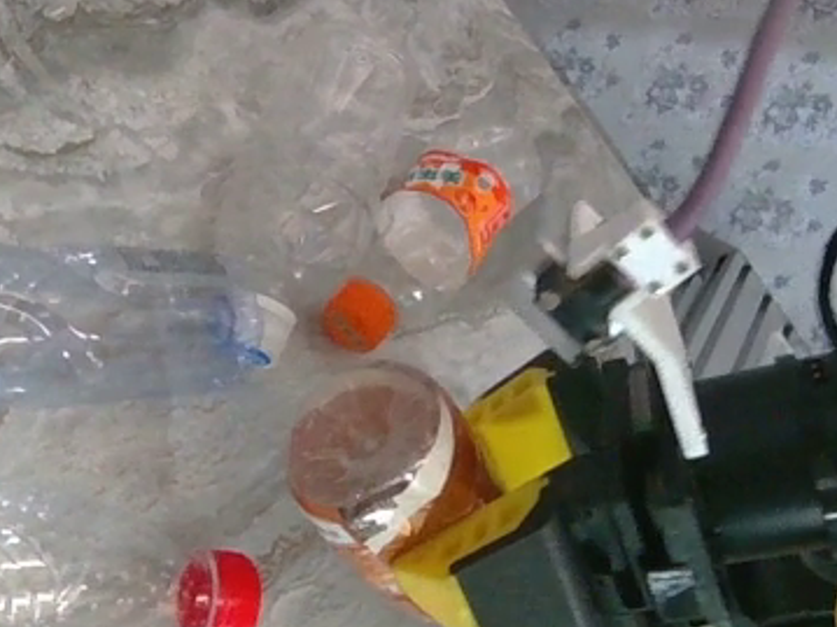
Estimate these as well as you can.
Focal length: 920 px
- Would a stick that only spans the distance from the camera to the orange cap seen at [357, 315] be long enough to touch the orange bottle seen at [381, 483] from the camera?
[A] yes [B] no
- [A]
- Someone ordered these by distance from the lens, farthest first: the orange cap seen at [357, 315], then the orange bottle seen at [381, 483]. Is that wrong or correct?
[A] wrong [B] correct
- [B]
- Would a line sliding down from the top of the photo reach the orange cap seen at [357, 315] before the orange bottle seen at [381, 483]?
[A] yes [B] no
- [A]
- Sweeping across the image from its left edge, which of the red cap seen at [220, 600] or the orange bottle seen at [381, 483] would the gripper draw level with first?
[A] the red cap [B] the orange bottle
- [A]
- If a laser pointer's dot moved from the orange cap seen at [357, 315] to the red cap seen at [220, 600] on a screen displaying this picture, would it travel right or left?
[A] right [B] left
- [B]
